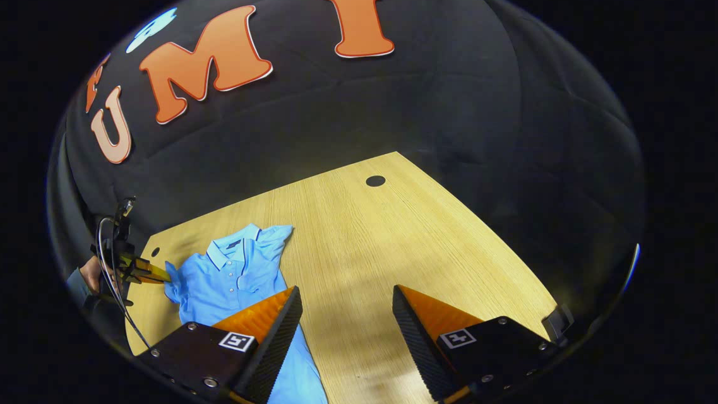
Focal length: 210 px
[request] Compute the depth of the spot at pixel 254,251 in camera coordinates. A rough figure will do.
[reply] about 38 centimeters
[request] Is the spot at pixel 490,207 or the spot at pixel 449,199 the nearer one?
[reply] the spot at pixel 449,199
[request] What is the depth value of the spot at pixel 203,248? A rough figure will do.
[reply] about 42 centimeters
